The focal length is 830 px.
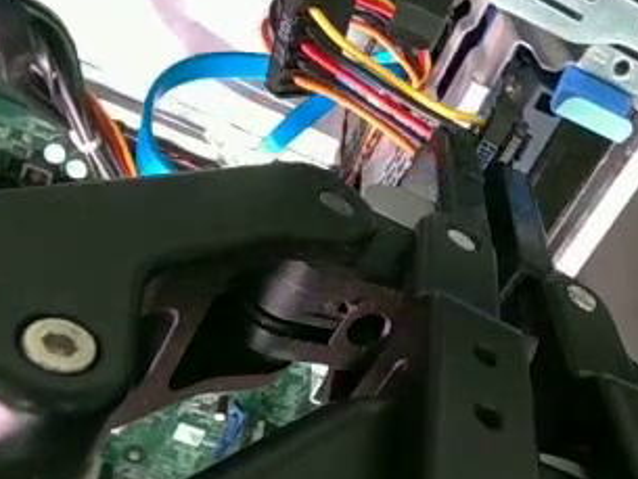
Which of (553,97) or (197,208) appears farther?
(553,97)

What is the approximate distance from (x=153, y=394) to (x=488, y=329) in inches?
1.61

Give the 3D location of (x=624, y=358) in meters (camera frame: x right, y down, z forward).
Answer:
(0.044, 0.017, 0.117)

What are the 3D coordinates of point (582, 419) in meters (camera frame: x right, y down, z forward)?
(0.034, 0.023, 0.105)

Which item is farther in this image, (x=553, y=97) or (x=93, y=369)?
(x=553, y=97)

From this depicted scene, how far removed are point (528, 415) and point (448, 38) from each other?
0.153 m

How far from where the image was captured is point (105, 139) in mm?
272

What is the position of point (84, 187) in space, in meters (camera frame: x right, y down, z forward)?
(-0.026, -0.006, 0.095)

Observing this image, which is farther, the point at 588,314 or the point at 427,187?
the point at 427,187

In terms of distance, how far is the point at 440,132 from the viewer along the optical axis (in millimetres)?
162

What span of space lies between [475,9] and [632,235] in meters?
0.116

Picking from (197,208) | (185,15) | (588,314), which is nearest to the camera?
(197,208)

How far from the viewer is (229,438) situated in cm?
39.7

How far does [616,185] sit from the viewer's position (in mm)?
179

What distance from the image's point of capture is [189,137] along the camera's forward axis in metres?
0.336

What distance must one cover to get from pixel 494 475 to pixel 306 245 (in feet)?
0.136

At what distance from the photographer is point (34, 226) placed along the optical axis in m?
0.086

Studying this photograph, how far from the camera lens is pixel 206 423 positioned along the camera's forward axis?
1.324 ft

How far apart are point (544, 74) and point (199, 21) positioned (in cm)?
18.4

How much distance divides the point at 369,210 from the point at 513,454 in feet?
0.162

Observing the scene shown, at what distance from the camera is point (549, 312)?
0.399 ft

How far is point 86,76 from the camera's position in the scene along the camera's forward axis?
33.7 cm

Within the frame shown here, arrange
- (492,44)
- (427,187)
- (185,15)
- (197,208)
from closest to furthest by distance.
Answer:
(197,208)
(427,187)
(492,44)
(185,15)
